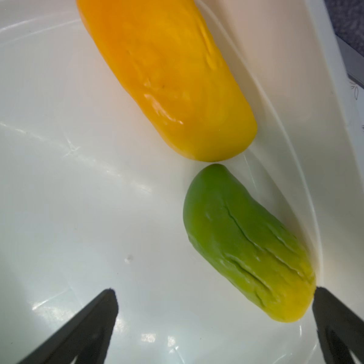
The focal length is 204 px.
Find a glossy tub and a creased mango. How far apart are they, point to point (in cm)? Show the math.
Glossy tub: pixel (12, 158), depth ≈ 13.0 cm
Creased mango: pixel (246, 249), depth ≈ 12.0 cm
Difference in the image plane ≈ 15.6 cm
Depth difference = 13.0 - 12.0 = 1.0 cm
Total distance = sqrt(difference in the image plane^2 + depth difference^2) = sqrt(15.6^2 + 1.0^2) = 15.6 cm
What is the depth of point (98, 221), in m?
0.14
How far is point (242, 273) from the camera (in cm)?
12.1
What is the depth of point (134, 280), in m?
0.15
